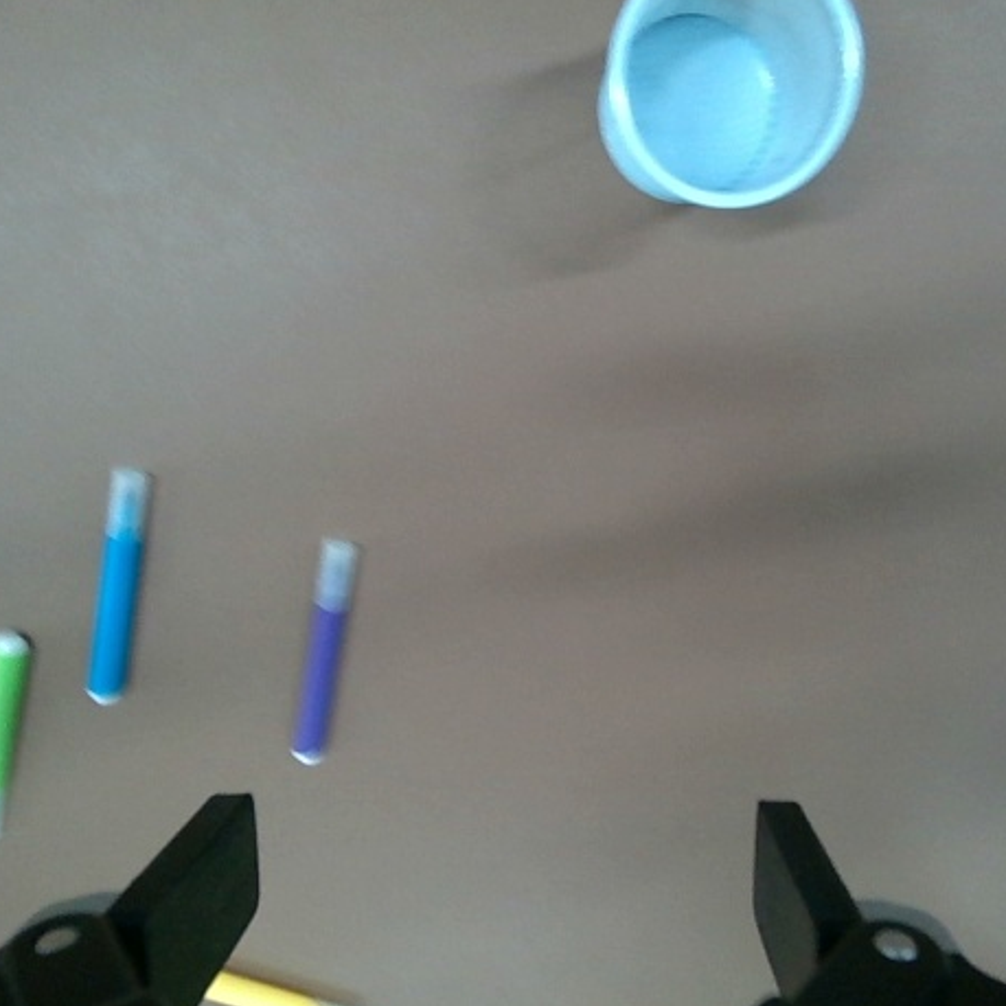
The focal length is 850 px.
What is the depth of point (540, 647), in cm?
47.4
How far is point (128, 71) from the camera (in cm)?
37.9
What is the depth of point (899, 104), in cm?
39.7
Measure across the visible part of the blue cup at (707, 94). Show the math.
True size ≈ 9.4 cm
Edge pixels: (601, 94), (860, 94)
Size in the image = 860 - 601 = 259 px
